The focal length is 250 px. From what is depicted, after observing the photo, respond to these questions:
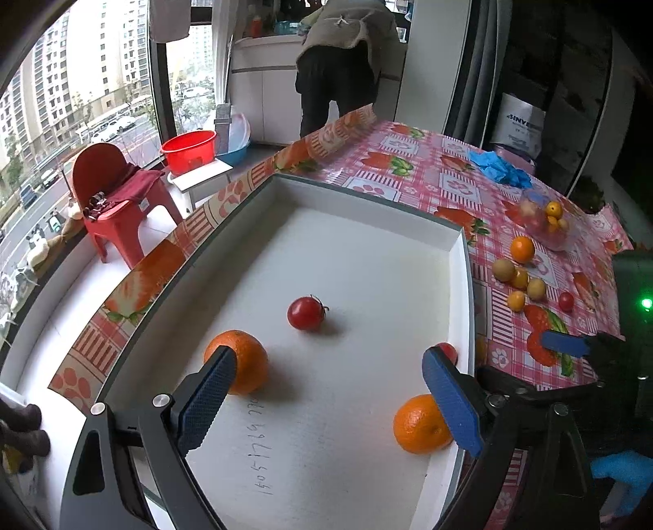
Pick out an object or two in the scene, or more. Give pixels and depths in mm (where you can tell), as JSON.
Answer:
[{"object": "red basin", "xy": [190, 151], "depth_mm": 1043}, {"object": "white box", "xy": [464, 260], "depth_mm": 195}, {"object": "person", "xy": [339, 61]}, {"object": "red chair", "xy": [98, 168]}, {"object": "red tomato", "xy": [305, 313], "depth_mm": 161}]

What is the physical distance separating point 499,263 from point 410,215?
10.8 centimetres

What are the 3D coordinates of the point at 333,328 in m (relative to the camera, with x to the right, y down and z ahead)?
(0.003, 0.035, 0.178)

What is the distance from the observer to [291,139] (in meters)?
1.46

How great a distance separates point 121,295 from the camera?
146mm

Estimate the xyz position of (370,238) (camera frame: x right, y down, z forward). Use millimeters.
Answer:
(41, -40, 246)

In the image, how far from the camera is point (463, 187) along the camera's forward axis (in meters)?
0.36

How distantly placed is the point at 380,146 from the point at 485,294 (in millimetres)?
351

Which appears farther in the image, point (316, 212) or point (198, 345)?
point (316, 212)

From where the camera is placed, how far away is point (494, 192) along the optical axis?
1.211 ft

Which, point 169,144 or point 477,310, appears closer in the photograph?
point 477,310

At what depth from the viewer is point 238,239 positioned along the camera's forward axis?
8.71 inches

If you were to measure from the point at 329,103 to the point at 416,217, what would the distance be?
3.876ft

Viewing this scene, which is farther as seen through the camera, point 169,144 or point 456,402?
point 169,144

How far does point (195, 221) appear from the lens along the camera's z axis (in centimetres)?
20.2

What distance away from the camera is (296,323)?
16.2 centimetres

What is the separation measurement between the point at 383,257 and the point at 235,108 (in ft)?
5.49

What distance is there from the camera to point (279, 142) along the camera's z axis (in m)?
1.50
